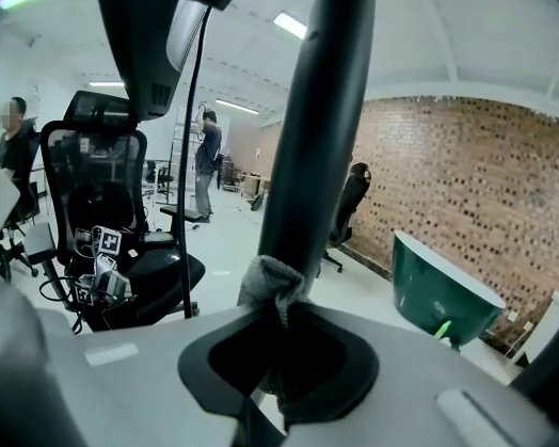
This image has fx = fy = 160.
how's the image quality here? Brightly lit but a bit soft, with strong fisheye distortion and blur near the bottom edges.
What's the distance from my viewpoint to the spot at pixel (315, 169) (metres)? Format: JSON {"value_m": 0.08}
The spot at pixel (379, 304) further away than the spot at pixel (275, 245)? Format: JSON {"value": true}
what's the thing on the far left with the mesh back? a black office chair
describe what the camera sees A wide-angle view of a bright workspace with a gripper holding a bunched grey cloth over a pale surface, with office chairs, a few people, a green tub and a brick-patterned wall behind.
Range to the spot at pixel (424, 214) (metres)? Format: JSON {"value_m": 1.48}
